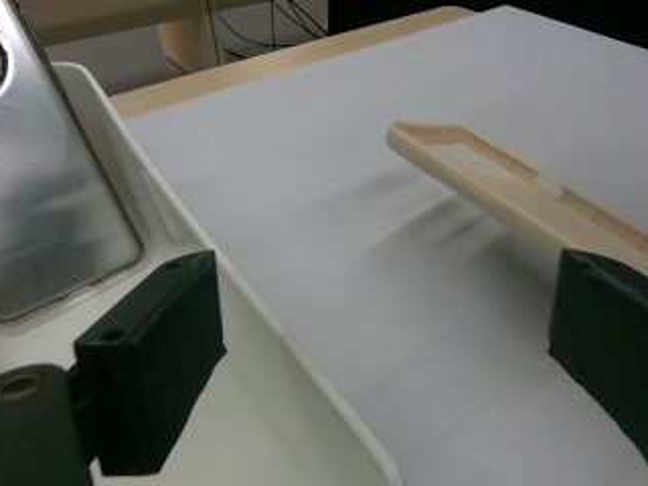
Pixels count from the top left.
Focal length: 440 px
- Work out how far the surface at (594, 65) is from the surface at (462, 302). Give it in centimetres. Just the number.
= 38.2
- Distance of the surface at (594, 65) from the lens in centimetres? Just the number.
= 45.7
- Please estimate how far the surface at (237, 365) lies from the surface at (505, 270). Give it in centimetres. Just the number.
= 16.1
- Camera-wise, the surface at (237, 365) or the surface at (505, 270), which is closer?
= surface at (237, 365)
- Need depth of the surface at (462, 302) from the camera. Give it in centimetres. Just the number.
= 23.8
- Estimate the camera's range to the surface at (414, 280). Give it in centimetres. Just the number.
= 25.0
